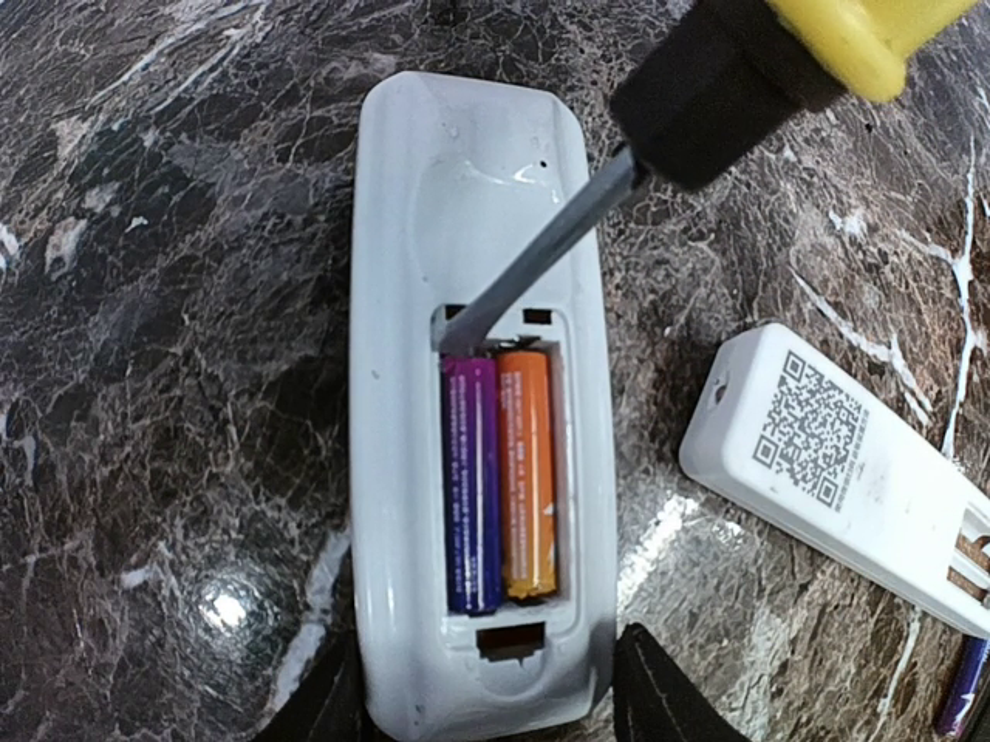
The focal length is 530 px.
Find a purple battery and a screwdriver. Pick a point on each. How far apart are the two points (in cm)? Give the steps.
Purple battery: at (472, 490), depth ≈ 8.2 cm
Screwdriver: at (740, 65), depth ≈ 3.2 cm
Offset across the image ≈ 4.6 cm
Depth offset = 8.2 − 3.2 = 5.0 cm
Straight-line distance = √(offset across the image² + depth offset²) = √(4.6² + 5.0²) = 6.8 cm
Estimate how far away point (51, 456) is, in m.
0.093
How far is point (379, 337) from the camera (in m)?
0.083
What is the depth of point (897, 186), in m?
0.143
